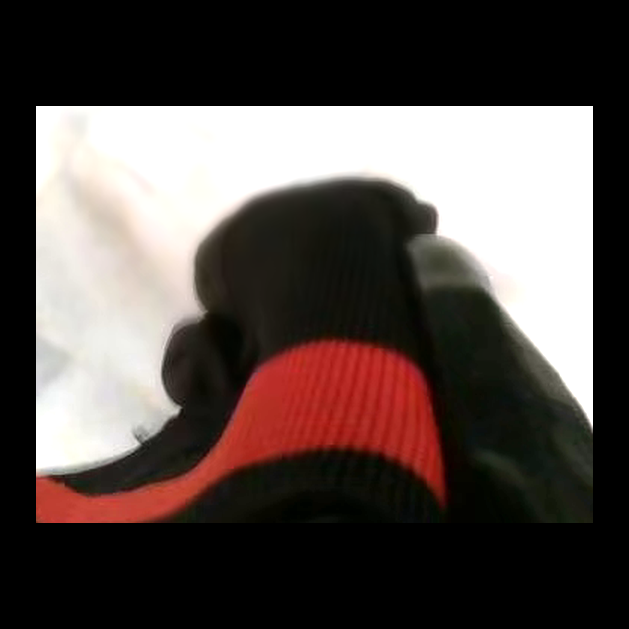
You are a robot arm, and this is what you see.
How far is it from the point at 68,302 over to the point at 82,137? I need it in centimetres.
Around 18.2 centimetres.

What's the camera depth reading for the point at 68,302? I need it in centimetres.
Around 63.0 centimetres.

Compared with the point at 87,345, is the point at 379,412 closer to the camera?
Yes.

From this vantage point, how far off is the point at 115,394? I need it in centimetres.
Around 63.4 centimetres.

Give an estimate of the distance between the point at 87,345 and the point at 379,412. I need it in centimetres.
Around 60.5 centimetres.

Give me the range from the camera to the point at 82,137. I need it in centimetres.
Around 64.0 centimetres.

